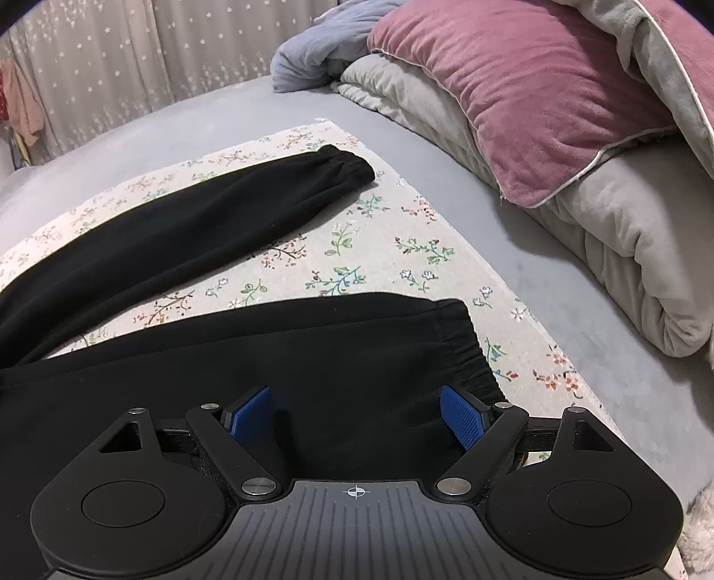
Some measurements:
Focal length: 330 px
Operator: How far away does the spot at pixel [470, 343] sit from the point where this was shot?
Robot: 186 mm
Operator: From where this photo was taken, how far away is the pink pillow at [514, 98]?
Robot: 196 mm
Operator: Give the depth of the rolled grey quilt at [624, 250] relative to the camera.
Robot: 177 mm
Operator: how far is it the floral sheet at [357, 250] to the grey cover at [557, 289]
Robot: 168 mm
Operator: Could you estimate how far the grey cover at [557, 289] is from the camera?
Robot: 229 mm
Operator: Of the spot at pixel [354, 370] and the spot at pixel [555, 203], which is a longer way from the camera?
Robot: the spot at pixel [555, 203]
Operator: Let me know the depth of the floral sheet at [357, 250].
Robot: 271 mm
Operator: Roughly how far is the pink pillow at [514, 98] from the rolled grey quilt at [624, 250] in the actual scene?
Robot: 140 mm
